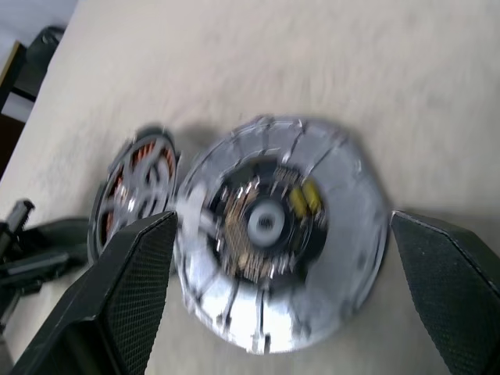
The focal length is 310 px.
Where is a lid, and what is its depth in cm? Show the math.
Pixel: (277, 226)
Edges: (277, 351), (285, 116)
Apparent size = sqrt((285 - 277)**2 + (351 - 116)**2) = 235 px
Physical size ~ 9.0 cm
Depth = focal length * physical size / apparent size = 310 * 9.0 / 235 = 11.9 cm
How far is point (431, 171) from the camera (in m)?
0.103
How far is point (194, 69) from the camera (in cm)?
22.8
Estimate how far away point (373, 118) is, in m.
0.124
